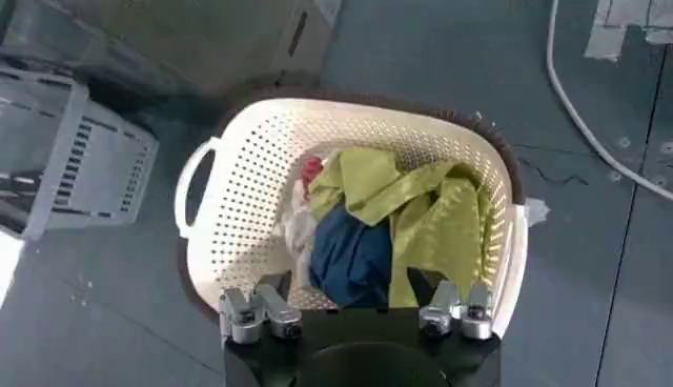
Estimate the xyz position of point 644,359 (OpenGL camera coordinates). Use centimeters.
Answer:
(44.4, -23.3, -50.1)

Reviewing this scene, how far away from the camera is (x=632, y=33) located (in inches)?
22.93

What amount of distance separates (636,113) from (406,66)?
411 mm

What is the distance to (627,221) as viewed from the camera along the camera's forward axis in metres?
0.541

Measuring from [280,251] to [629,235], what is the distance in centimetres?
58.0

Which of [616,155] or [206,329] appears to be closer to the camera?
[616,155]

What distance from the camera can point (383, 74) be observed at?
2.501 feet

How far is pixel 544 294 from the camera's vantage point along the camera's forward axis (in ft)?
1.870

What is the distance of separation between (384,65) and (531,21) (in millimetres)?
290

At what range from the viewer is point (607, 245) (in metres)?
0.546

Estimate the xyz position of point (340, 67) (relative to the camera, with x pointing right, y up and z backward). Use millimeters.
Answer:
(6, 301, -804)

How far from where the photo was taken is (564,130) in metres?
0.600

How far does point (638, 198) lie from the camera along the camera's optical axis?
0.539 m

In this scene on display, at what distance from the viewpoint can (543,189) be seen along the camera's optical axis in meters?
0.597

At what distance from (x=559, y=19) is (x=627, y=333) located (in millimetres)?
545

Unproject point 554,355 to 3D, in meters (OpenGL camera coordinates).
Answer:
(0.346, -0.251, -0.548)

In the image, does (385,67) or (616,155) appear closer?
(616,155)

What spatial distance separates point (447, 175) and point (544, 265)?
237mm

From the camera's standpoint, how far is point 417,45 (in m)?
0.740

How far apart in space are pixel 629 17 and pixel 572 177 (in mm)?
290
